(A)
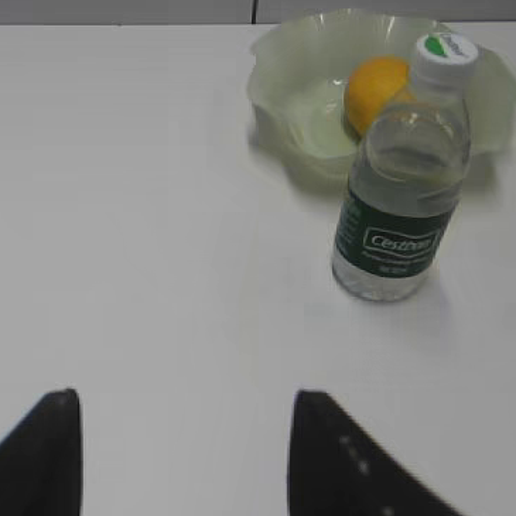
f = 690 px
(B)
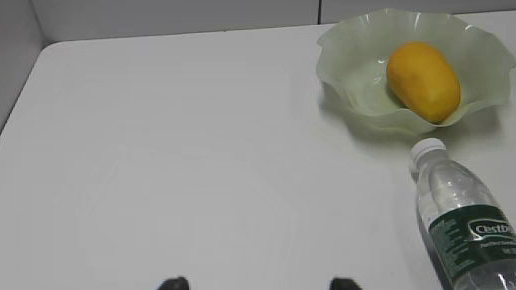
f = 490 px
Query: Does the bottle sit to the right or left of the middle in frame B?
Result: Right.
